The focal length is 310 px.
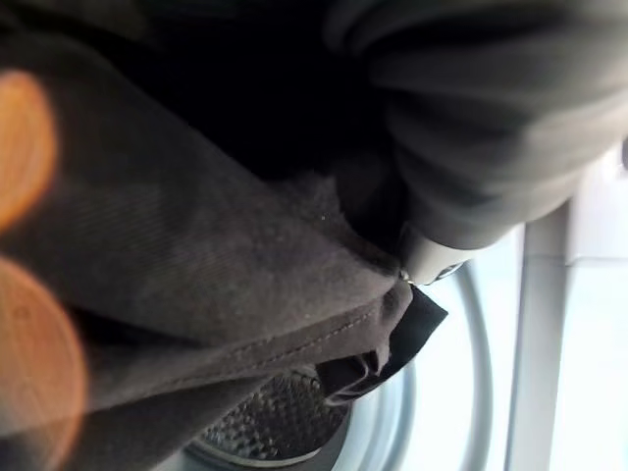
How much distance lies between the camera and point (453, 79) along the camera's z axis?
59 millimetres

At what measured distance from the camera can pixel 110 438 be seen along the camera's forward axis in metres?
0.08

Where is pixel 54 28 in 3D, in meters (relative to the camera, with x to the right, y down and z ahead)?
(-0.056, -0.047, 0.063)

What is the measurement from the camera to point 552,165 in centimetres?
6.3

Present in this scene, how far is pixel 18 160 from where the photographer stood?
5.4 cm

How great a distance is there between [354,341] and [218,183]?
0.05m

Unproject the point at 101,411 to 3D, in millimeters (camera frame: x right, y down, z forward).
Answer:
(-54, 39, 75)

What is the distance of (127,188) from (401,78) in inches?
2.41

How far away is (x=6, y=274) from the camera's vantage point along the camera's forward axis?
0.06 m

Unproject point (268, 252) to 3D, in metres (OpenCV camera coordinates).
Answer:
(-0.013, 0.000, 0.074)

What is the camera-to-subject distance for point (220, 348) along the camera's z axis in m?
0.07

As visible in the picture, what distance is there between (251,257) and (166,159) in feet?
0.09

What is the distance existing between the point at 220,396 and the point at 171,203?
51mm

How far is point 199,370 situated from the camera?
0.07 m

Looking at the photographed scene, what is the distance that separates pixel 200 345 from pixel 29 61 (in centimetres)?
6.3

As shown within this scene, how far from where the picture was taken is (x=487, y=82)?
5.6 centimetres

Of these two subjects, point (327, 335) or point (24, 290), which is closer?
point (24, 290)

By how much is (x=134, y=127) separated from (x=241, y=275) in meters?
0.04

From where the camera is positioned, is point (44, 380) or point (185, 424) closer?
point (44, 380)

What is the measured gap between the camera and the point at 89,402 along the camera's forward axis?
67mm
